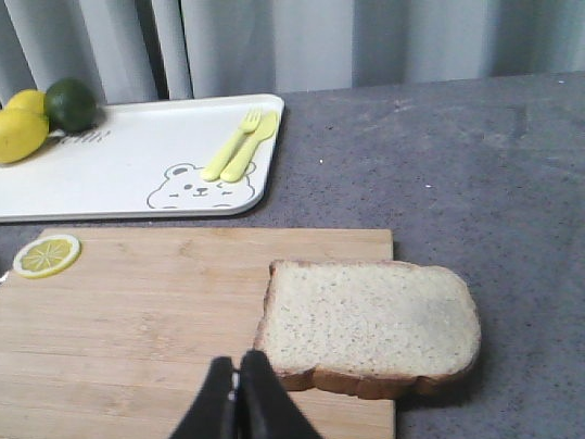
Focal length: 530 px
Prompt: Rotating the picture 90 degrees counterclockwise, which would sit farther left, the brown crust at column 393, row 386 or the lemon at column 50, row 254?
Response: the lemon

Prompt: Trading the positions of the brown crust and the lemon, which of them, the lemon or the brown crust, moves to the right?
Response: the lemon

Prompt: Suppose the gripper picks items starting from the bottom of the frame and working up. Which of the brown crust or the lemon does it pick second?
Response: the lemon

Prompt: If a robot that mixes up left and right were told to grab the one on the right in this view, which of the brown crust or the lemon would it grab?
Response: the lemon

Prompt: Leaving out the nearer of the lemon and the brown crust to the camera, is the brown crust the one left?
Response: no

